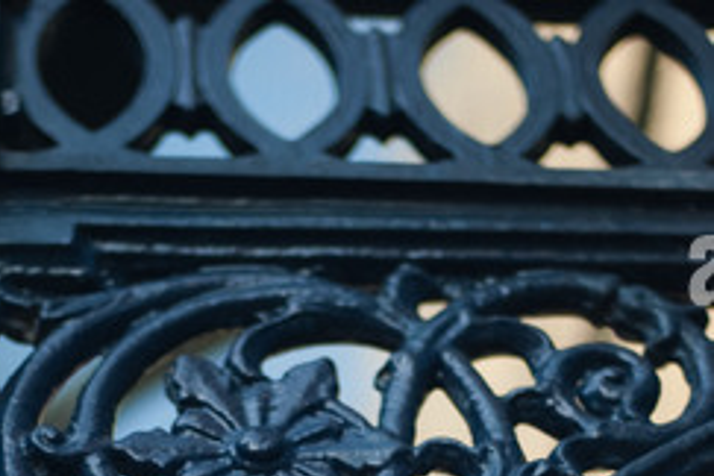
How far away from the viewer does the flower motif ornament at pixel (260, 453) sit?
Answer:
Roughly 1.256 meters
